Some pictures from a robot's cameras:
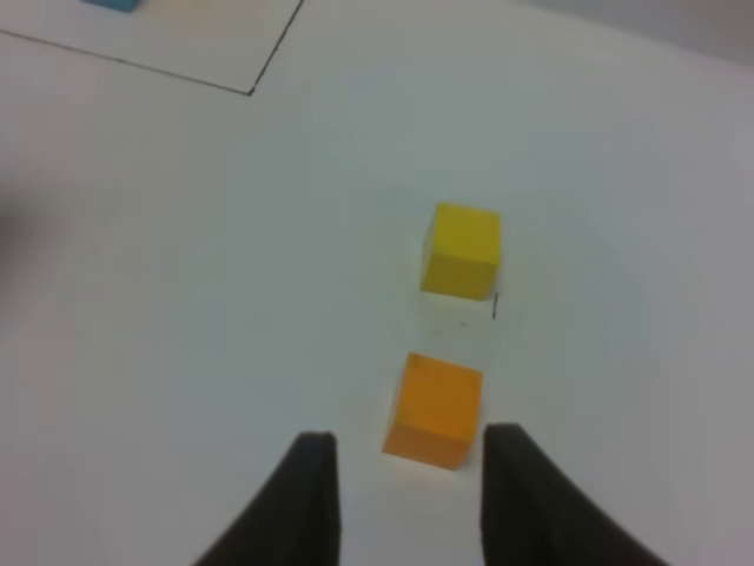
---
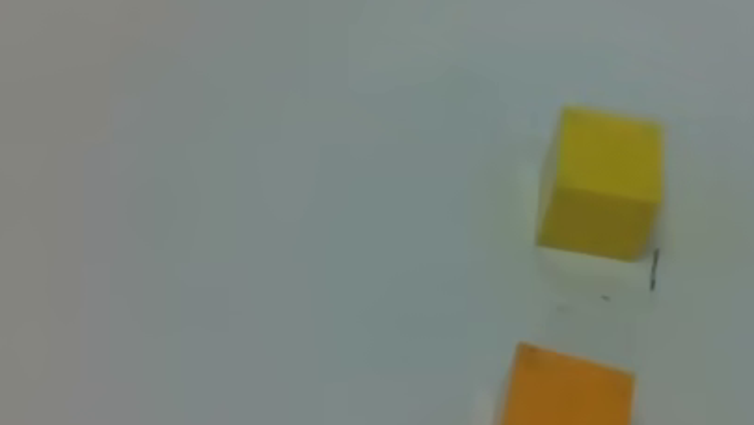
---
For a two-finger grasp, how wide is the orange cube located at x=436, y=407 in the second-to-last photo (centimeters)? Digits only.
4.1

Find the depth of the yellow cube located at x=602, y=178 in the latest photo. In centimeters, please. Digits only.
41.8

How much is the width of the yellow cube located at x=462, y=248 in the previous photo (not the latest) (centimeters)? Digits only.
4.4

